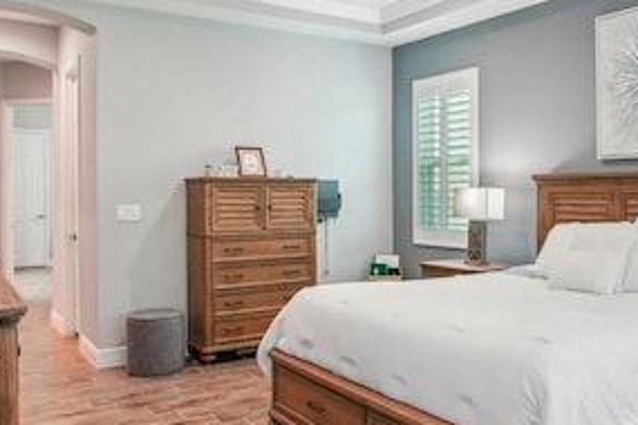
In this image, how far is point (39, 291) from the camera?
988cm

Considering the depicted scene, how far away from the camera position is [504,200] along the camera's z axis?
5.40 metres

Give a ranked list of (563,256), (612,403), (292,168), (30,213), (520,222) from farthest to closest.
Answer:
(30,213) > (292,168) > (520,222) > (563,256) > (612,403)

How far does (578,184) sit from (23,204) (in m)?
9.41

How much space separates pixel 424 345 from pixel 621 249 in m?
1.57

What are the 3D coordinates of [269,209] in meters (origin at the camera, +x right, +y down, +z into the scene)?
(-0.36, -0.03, 5.70)

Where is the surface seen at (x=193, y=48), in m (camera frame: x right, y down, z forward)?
(-0.97, -1.34, 5.87)

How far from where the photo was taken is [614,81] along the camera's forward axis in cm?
446

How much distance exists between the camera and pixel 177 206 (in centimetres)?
585

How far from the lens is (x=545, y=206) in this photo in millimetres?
4900

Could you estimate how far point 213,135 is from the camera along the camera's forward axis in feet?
19.6

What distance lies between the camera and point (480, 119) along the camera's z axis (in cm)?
571

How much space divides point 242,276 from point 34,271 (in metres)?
7.21

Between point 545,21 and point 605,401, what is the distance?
358 cm

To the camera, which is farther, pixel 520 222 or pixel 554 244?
pixel 520 222

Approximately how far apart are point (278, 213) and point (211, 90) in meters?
1.17

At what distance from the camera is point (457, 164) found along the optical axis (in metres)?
6.00

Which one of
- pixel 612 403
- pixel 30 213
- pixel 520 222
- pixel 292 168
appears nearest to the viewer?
pixel 612 403

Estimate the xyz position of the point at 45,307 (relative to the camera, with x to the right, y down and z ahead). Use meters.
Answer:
(-3.06, 1.09, 8.67)

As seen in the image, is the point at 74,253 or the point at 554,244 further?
the point at 74,253

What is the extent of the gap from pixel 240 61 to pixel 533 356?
4396 millimetres

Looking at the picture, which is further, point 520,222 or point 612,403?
point 520,222

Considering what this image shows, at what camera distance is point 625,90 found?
4.38 meters
